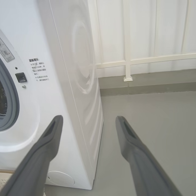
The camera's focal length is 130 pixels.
<question>What distance separates the white railing at [156, 57] from the camera?
1) 27.8 in
2) 43.7 in
3) 17.7 in</question>
<answer>2)</answer>
<question>How much greater is the camera distance to the point at [13, 155] than to the point at [37, 74]?
1) 6.1 in
2) 3.9 in</question>
<answer>1)</answer>
<question>what's the real distance the white railing at [156, 57] to the point at [28, 7]
1) 21.8 in
2) 42.2 in</question>
<answer>2)</answer>
